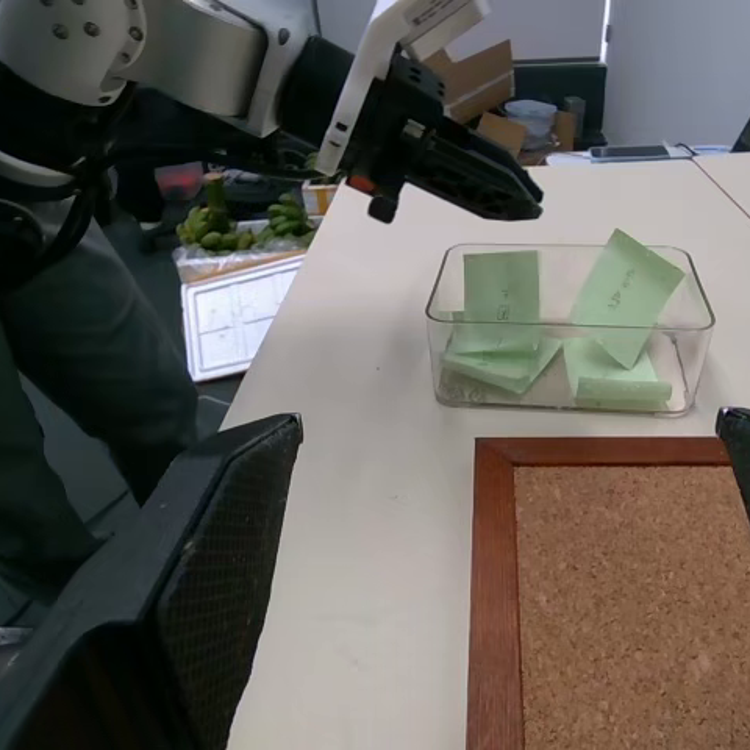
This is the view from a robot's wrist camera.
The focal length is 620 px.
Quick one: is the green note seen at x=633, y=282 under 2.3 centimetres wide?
nope
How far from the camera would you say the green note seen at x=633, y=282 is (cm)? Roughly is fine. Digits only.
36
